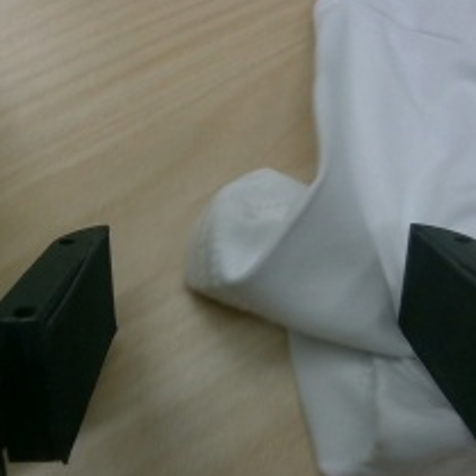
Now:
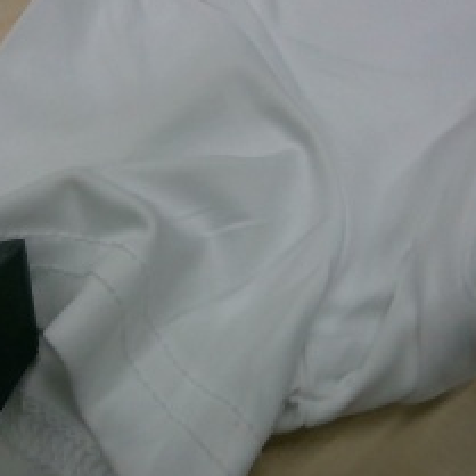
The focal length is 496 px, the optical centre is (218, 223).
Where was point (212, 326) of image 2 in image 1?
out of view
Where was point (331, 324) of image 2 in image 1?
out of view
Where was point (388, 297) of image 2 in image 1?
out of view
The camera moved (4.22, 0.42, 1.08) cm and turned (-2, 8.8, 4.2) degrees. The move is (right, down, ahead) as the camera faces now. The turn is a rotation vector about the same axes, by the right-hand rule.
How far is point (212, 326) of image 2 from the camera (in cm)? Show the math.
Same point in image 1: out of view, so can't triangulate
Depth by eye ≈ 8.9 cm
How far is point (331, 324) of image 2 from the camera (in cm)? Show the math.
Same point in image 1: out of view, so can't triangulate
Depth by eye ≈ 9.0 cm
